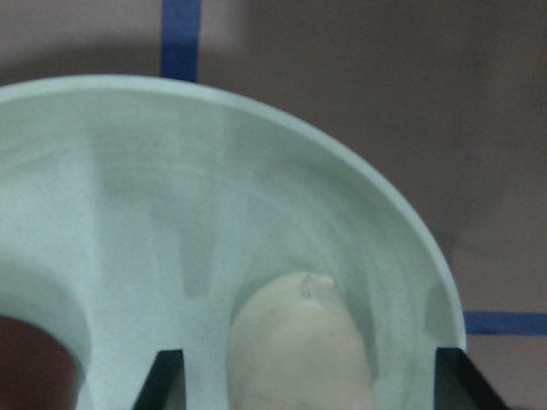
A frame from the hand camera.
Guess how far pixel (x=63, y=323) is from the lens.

Pixel (x=63, y=323) sits about 6.6in away.

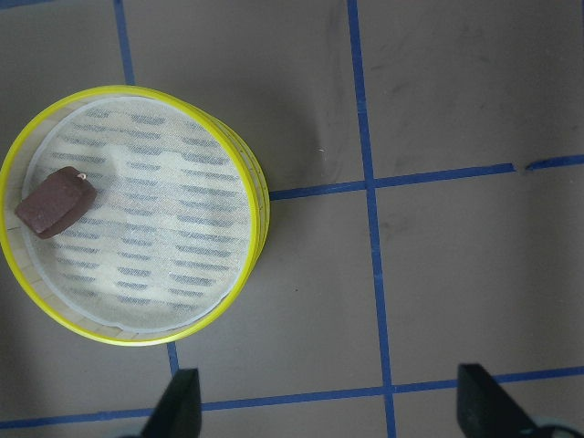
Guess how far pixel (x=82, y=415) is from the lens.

Pixel (x=82, y=415) sits about 19.8in away.

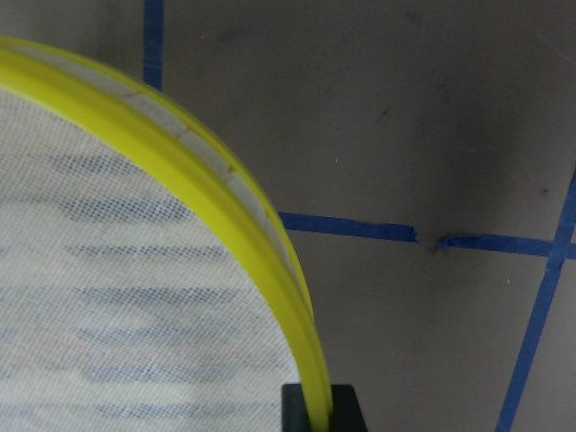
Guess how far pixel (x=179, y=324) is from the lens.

Pixel (x=179, y=324) sits about 6.3in away.

